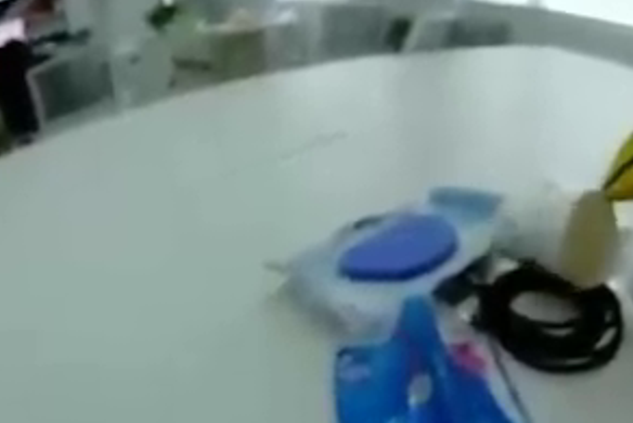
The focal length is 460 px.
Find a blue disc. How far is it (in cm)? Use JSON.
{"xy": [408, 246], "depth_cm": 38.7}
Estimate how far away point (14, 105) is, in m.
1.646
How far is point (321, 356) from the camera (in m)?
0.300
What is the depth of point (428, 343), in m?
0.250
